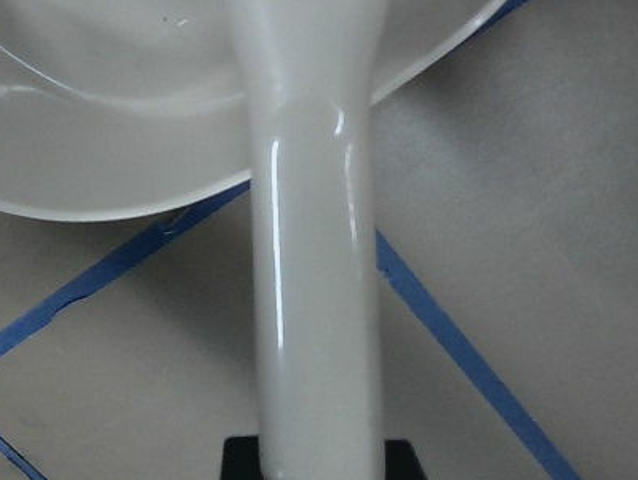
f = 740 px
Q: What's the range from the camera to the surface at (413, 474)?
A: Close to 0.143 metres.
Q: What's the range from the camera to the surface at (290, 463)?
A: Close to 0.131 metres.
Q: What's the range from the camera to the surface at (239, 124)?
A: Close to 0.210 metres.
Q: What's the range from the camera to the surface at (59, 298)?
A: Close to 0.308 metres.
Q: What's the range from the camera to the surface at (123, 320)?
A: Close to 0.306 metres.
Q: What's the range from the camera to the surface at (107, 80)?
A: Close to 0.241 metres.
